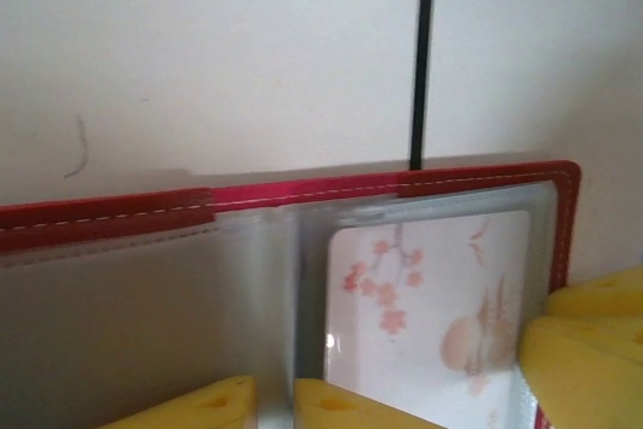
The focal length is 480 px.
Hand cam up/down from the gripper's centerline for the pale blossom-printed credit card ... up
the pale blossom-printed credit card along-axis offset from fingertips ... 0.021 m
